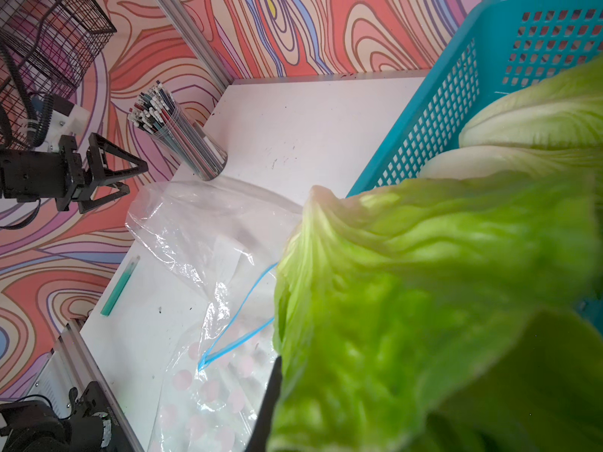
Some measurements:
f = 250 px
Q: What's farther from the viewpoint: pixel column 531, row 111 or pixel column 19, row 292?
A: pixel column 19, row 292
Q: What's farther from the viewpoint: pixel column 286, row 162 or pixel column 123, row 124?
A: pixel column 123, row 124
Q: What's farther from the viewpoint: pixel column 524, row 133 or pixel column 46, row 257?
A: pixel column 46, row 257
